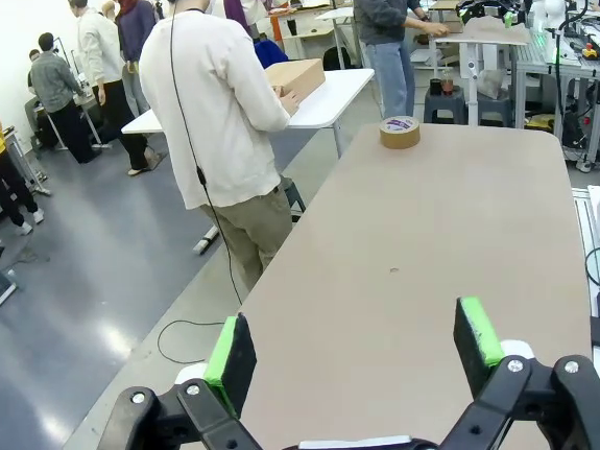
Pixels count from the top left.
Does the white sleeve at (258, 99) measure less than 7 inches from side to side? Answer yes or no.
yes

Could you tell me whether the tape roll would fit into a gap 6 inches wide? Answer yes or no.
yes

Which sits closer to the camera, the tape roll or the box at (302, 76), in this frame?
Of the tape roll and the box at (302, 76), the lower depth value goes to the tape roll.

Give me the depth of the white sleeve at (258, 99). No need to be exact.
Along the camera's viewing axis, the white sleeve at (258, 99) is 38 inches out.

